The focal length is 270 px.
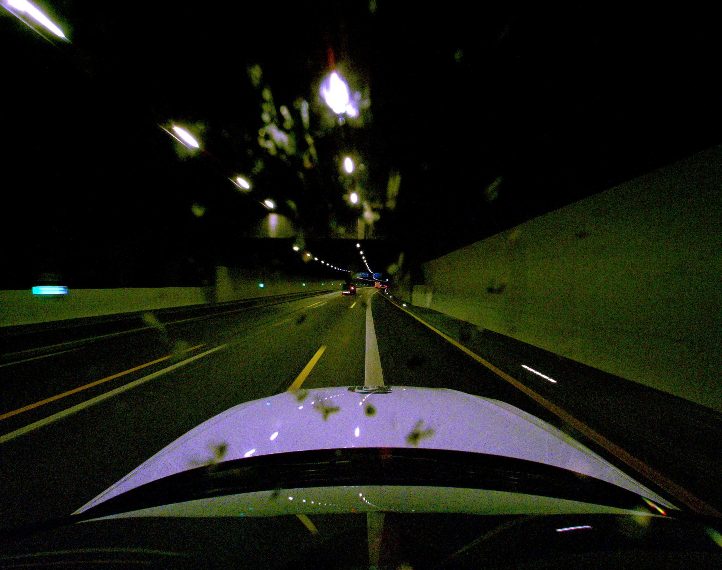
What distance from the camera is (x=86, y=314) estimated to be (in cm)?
1200

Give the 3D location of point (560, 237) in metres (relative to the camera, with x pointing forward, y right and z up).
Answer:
(5.66, 4.07, 0.95)

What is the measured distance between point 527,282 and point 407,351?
3.69 m

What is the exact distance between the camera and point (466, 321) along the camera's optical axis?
1042 cm

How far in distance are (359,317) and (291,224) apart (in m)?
12.1

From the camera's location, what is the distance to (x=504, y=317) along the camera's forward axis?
26.1ft

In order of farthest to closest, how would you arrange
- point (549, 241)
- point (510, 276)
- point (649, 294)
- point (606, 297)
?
1. point (510, 276)
2. point (549, 241)
3. point (606, 297)
4. point (649, 294)

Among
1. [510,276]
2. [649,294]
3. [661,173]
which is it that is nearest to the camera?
[661,173]

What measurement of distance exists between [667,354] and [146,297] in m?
20.4

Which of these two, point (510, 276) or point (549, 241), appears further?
point (510, 276)

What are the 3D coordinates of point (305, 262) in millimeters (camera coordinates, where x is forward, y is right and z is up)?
(45081, -10119, 3426)

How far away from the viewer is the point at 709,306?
10.6 ft

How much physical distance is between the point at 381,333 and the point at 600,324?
17.3 ft

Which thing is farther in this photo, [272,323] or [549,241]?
[272,323]

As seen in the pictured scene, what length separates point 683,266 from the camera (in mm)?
3523

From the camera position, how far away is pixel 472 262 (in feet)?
34.4

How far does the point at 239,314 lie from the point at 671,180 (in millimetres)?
15408

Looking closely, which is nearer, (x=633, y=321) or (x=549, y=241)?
(x=633, y=321)

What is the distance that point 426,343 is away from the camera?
693 centimetres

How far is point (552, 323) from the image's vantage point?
593cm

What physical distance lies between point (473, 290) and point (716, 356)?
295 inches

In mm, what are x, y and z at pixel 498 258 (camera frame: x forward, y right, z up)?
(8447, 4140, 753)

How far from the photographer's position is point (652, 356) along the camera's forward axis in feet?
12.5
